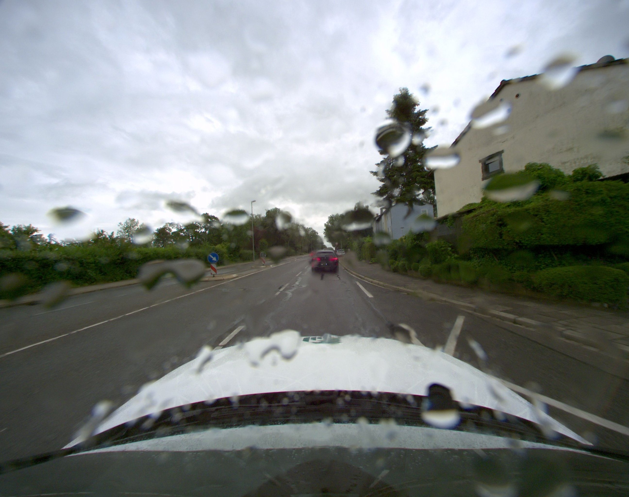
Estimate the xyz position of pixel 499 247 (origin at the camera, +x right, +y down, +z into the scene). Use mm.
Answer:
(5336, 20, 6941)

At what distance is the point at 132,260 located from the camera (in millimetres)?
16439

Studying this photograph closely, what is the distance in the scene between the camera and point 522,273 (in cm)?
650

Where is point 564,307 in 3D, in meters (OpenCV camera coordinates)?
(5.26, 1.28, 5.05)

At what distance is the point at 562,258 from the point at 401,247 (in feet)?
26.1

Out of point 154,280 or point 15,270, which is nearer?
point 15,270

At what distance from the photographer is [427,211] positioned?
46914 mm

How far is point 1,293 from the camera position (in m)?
9.73

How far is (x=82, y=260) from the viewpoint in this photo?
43.7ft

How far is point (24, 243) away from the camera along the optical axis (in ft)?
66.8

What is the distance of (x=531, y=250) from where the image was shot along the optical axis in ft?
22.7

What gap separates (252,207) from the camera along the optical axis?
1579 inches

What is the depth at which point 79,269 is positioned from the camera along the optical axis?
1323 cm

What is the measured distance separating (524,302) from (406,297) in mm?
2709

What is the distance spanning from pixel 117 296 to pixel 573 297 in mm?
14188

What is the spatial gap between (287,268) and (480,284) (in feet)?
48.1

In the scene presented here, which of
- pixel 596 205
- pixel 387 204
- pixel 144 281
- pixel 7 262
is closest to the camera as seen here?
pixel 596 205

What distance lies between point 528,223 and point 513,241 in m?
0.60

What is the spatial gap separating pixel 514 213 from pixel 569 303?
8.53ft

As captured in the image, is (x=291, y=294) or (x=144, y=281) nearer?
(x=291, y=294)

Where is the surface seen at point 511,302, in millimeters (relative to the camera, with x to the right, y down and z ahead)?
(4529, 1294, 5527)

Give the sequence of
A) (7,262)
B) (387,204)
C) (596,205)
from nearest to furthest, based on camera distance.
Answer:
(596,205) → (7,262) → (387,204)

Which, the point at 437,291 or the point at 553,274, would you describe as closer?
the point at 553,274
